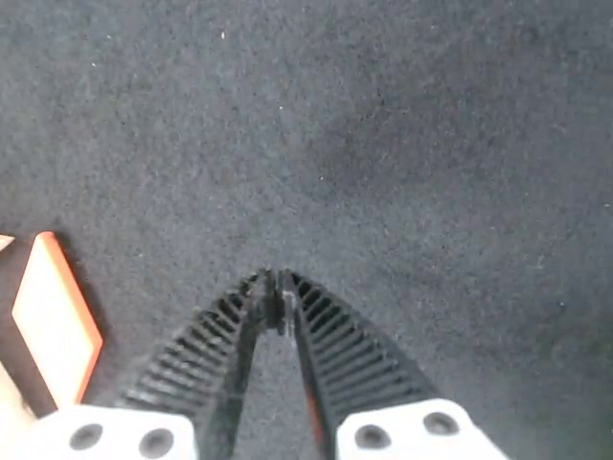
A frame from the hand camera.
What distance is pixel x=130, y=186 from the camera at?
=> 16.5 cm
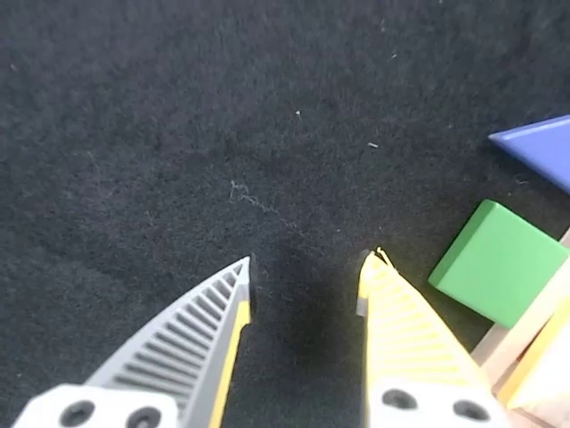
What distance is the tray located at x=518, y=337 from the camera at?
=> 14.8 cm
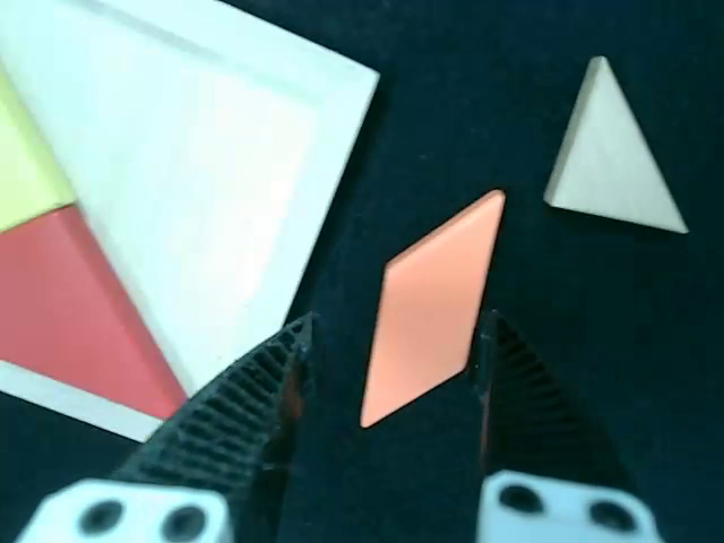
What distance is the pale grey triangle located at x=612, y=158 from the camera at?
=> 12.8 cm
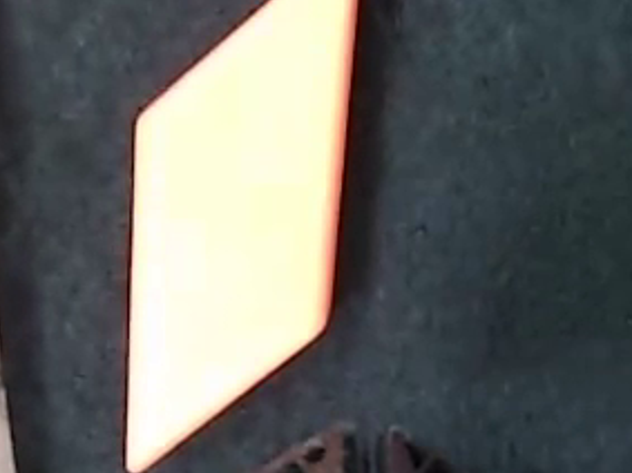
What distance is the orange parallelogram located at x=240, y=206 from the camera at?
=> 13.2 cm
